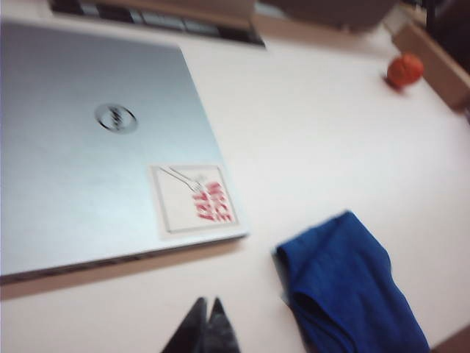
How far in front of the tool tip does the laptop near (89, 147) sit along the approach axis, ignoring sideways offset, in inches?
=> Approximately 9.5 inches
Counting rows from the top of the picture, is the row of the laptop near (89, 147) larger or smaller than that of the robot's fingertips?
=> Smaller
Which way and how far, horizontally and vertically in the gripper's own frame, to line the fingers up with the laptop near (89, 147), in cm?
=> Left 14.5 centimeters; down 5.6 centimeters
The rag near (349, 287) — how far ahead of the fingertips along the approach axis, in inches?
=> Approximately 7.5 inches
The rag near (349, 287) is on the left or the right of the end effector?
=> Right
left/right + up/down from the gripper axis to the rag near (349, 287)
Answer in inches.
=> Right 4.8 inches; down 7.7 inches
